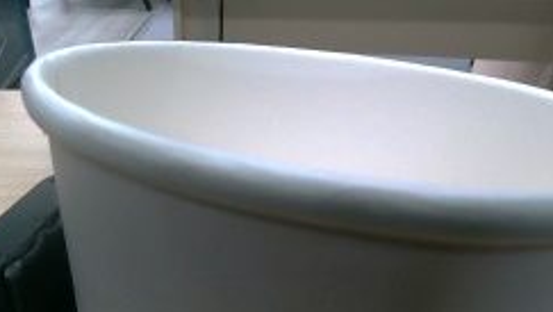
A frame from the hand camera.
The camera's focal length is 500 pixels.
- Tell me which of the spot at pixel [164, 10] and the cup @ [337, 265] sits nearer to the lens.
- the cup @ [337, 265]
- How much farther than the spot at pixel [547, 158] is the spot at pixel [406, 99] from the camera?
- 24 millimetres
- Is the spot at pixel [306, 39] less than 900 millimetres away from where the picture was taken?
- no
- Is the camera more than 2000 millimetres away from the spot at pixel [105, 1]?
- yes
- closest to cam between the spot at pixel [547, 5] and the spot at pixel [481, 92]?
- the spot at pixel [481, 92]
